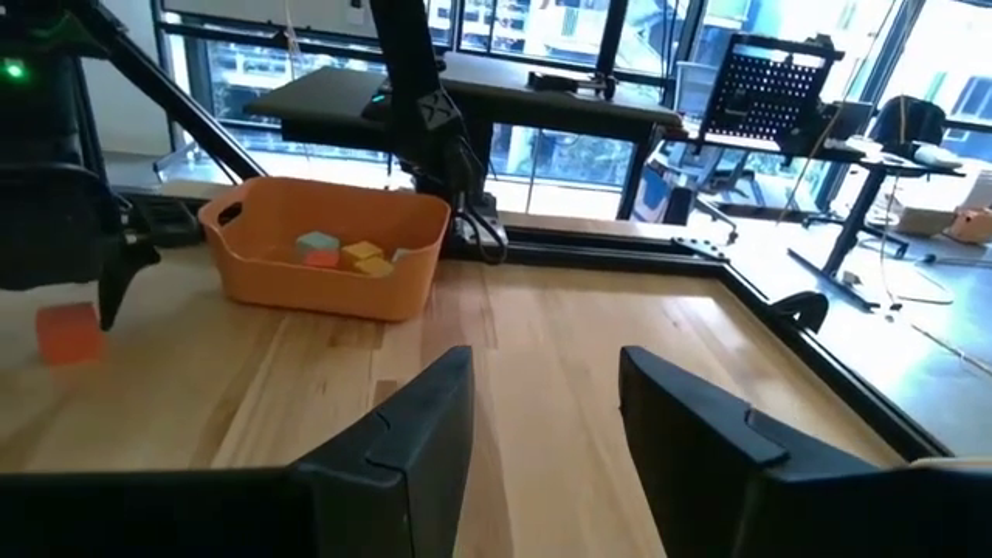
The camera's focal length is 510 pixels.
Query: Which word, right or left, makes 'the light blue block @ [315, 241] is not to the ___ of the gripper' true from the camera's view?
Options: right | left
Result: right
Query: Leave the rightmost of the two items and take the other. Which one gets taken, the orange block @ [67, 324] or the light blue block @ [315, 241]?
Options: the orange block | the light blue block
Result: the orange block
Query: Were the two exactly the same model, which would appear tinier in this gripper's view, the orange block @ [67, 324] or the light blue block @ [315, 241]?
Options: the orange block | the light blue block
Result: the light blue block
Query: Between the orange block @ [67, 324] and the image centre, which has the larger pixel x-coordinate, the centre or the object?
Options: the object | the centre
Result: the centre
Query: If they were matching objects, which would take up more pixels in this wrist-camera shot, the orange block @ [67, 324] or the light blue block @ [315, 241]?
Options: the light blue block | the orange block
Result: the orange block
